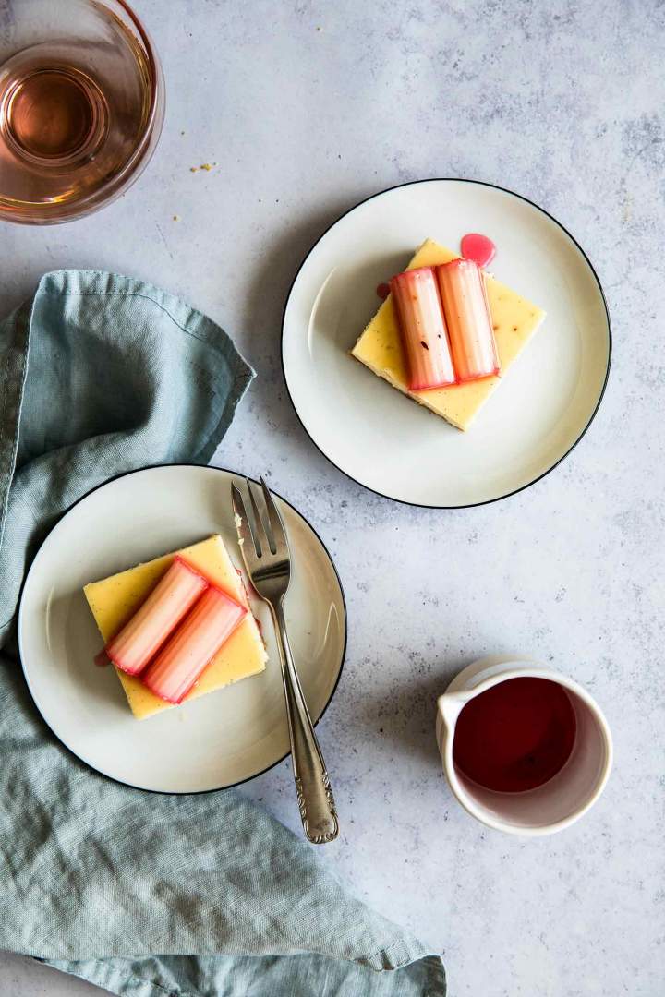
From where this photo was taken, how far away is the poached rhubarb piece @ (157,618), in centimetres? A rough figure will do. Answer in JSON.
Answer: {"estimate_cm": 54}
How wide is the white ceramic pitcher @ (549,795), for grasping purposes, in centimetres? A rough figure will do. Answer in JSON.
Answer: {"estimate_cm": 7}
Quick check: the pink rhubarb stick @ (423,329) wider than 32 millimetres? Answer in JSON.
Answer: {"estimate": false}
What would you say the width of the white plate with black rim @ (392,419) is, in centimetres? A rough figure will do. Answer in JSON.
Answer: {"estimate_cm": 14}
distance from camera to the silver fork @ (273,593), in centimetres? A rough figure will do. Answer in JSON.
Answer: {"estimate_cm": 55}
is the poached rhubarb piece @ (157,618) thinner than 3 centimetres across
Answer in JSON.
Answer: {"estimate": true}
